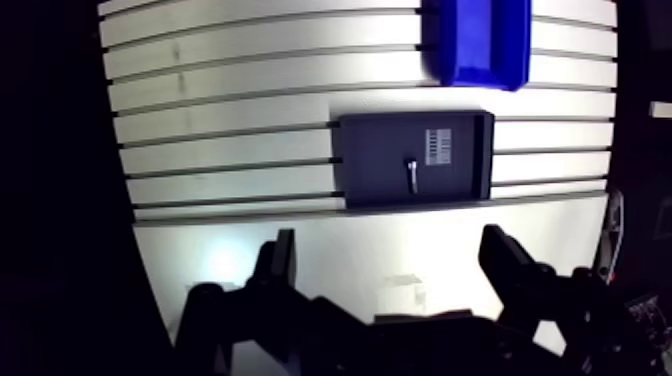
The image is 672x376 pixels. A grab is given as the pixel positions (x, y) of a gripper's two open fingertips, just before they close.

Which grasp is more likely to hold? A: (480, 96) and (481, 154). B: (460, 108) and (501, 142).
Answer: B

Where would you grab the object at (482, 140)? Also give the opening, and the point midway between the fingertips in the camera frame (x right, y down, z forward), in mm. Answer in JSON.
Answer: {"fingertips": [[468, 156], [494, 155]], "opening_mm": 41, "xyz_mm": [226, -50, 509]}

